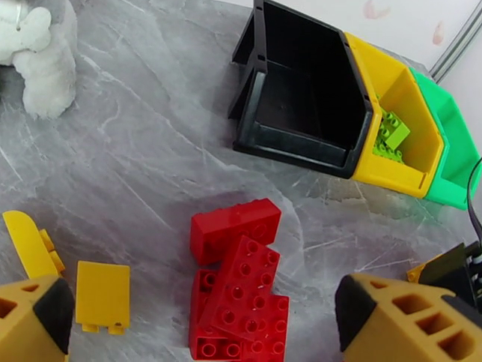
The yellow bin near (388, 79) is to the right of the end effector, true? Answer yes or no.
yes
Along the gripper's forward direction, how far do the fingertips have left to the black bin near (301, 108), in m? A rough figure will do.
0.27m
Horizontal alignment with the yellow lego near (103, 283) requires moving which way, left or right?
left
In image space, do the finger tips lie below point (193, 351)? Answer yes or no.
no
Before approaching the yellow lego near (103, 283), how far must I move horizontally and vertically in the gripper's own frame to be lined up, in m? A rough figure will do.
left: 0.06m, down: 0.06m
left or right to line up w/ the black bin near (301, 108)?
right
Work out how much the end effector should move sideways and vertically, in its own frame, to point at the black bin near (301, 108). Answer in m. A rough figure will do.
right: 0.11m, down: 0.04m
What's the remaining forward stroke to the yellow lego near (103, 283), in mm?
48mm
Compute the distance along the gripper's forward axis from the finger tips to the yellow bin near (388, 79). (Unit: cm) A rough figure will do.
31cm
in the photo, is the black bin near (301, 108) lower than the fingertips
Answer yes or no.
no
